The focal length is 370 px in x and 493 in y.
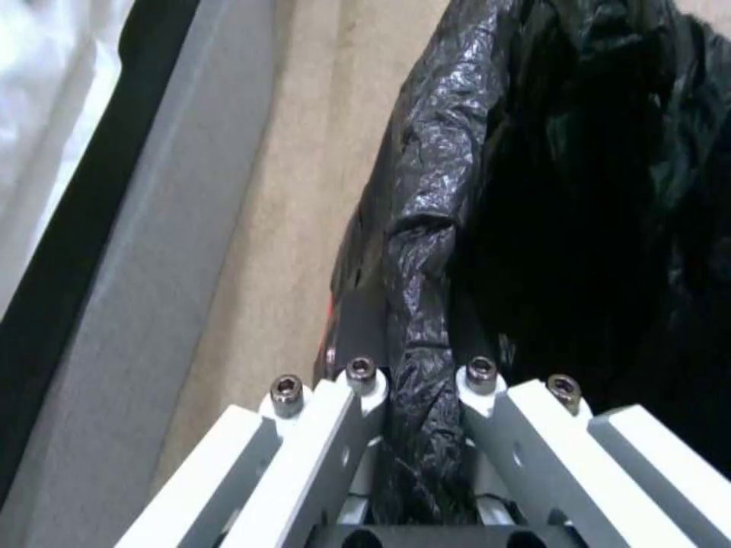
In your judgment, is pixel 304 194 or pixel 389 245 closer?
pixel 389 245

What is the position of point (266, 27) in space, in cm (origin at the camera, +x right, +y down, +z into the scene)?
(-21.2, -39.0, 77.4)

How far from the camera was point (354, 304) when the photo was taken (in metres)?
0.120

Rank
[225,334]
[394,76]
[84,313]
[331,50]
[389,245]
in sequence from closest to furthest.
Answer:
[389,245]
[84,313]
[225,334]
[394,76]
[331,50]

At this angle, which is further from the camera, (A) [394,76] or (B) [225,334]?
(A) [394,76]

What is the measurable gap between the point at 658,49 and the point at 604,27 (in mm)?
24

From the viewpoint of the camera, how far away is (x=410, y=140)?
12.2cm

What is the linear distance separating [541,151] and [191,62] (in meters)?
0.509

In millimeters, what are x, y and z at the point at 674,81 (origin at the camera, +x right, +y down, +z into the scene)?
(127, -61, 154)

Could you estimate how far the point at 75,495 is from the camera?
0.365m

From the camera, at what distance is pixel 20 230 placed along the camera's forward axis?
0.873ft

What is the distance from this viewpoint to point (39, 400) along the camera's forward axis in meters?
0.315

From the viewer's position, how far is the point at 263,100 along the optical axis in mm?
705

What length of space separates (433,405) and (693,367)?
0.180 m

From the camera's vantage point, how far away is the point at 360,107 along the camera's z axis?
0.674 m

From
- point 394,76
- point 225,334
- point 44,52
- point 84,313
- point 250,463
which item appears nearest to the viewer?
point 250,463

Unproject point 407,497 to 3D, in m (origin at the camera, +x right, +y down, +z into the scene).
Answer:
(0.010, 0.041, 0.092)

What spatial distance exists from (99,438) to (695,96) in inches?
20.16

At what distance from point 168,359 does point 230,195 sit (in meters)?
0.218

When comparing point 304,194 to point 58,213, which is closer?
point 58,213

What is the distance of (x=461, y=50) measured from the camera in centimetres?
13.0

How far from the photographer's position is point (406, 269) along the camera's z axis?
108 mm

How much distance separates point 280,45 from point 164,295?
0.543 metres
